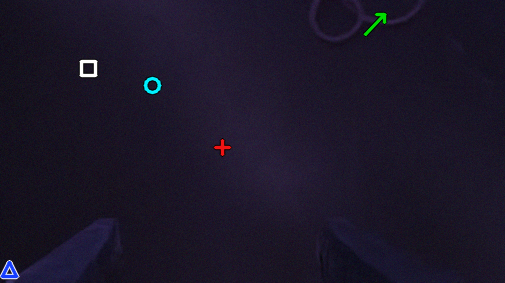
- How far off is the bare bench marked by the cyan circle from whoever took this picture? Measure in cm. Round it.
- Roughly 31 centimeters
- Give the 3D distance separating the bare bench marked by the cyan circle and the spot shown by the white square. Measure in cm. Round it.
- Roughly 5 centimeters
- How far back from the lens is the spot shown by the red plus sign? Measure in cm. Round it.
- Roughly 29 centimeters
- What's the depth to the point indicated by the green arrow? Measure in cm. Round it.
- Roughly 28 centimeters
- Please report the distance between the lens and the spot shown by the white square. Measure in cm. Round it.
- Roughly 32 centimeters
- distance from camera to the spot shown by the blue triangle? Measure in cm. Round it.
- Roughly 31 centimeters
